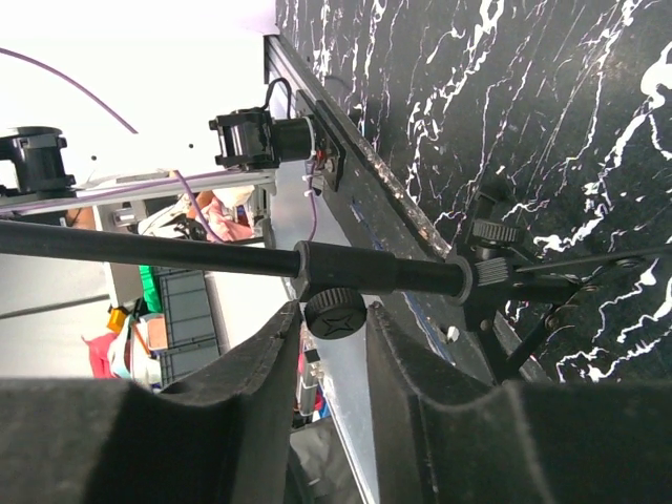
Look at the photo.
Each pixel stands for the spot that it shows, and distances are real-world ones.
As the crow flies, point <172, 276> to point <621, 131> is 303.8 cm.
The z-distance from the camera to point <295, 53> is 65.3 cm.
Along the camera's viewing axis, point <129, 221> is 109.6 cm out.
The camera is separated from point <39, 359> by 255.9 cm.
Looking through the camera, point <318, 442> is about 101.1 cm away.
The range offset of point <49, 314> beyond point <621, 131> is 253.3 cm.
